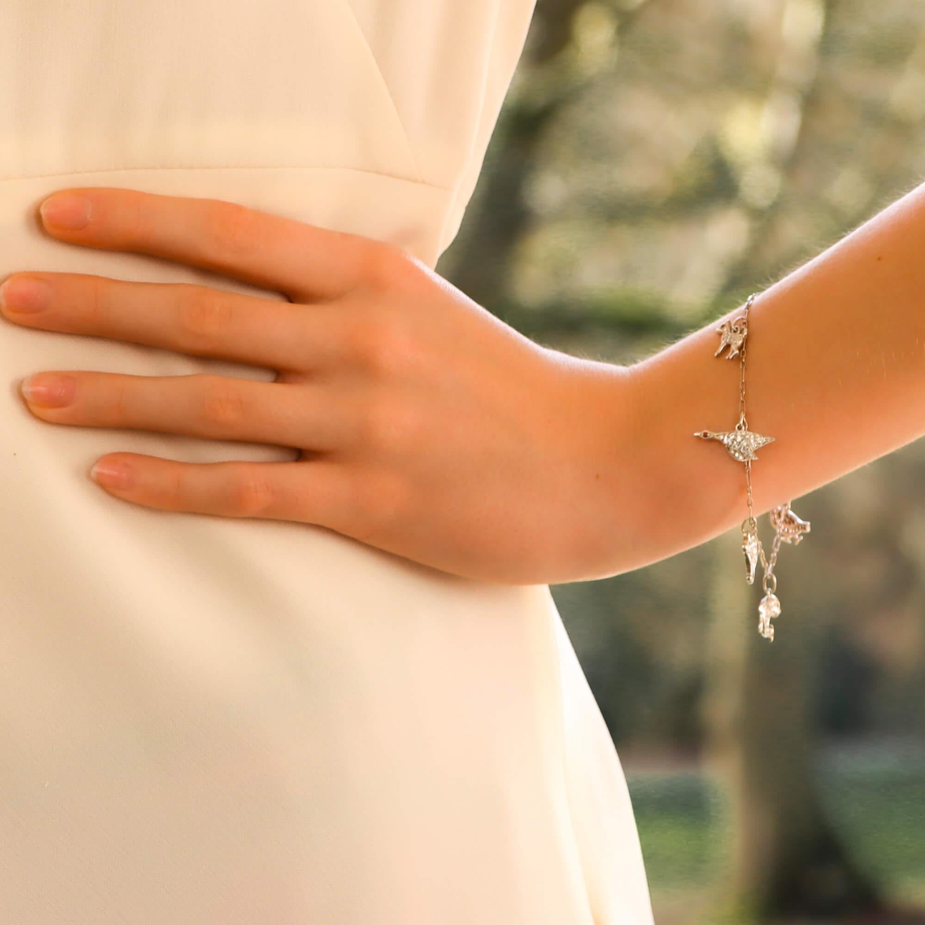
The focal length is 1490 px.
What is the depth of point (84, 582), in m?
0.290
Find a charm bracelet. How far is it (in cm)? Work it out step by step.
Pixel: (746, 453)
Endpoints: (730, 320), (771, 639)
Size in pixels = sqrt((771 - 730)**2 + (639 - 320)**2) = 322 px
True size ~ 7.8 cm
Depth = focal length * true size / size in pixels = 1490 * 7.8 / 322 = 36.1 cm
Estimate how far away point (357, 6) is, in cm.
32.8
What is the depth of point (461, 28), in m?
0.342
